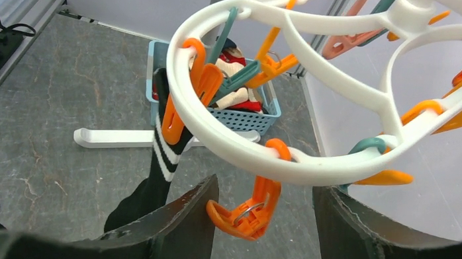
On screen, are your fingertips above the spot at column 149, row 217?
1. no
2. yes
2
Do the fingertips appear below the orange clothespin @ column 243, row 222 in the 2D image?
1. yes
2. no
2
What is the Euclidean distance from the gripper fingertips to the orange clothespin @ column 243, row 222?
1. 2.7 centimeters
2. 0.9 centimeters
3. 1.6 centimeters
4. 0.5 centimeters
1
